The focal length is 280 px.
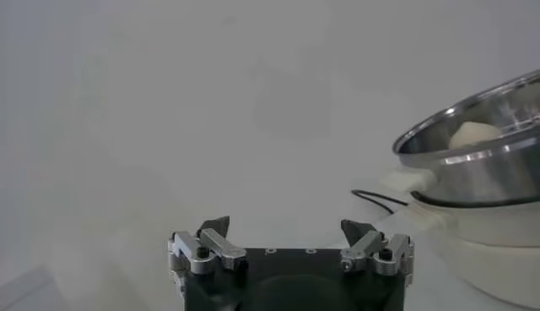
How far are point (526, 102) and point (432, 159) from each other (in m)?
0.263

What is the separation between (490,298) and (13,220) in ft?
2.965

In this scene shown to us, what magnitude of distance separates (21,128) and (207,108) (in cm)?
41.1

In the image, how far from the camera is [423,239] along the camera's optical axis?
55.5 cm

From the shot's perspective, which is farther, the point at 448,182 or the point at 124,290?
the point at 124,290

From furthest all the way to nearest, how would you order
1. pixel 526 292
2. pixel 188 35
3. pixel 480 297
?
pixel 188 35
pixel 480 297
pixel 526 292

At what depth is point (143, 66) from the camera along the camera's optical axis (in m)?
0.633

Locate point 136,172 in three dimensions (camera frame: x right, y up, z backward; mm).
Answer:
(-312, -30, -647)

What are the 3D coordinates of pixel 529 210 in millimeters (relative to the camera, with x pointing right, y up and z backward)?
(260, -50, -276)

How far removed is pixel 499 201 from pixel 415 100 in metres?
0.468

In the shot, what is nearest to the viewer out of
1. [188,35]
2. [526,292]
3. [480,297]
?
[526,292]

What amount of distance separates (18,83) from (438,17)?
994 millimetres

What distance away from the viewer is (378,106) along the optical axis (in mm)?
690

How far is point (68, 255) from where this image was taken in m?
0.641

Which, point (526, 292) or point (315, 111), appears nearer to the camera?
point (526, 292)

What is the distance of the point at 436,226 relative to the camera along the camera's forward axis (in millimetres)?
352

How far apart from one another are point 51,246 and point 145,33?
533 mm

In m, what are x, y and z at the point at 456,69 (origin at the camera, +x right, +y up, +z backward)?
(0.475, 0.229, -0.701)

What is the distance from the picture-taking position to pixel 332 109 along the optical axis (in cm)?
68.1

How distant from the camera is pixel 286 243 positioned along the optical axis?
69.6 cm

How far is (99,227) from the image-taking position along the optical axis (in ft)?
2.118

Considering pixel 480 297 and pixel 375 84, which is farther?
pixel 375 84

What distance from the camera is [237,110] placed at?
661mm
